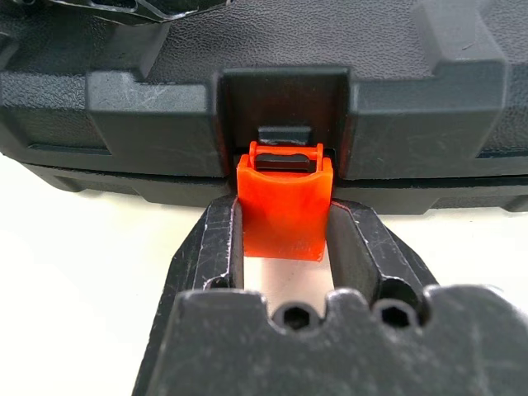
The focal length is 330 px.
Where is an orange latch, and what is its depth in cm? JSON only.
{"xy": [285, 181], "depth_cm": 8.4}
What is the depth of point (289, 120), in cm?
9.1
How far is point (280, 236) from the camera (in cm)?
9.9
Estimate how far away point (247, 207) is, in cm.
9.2
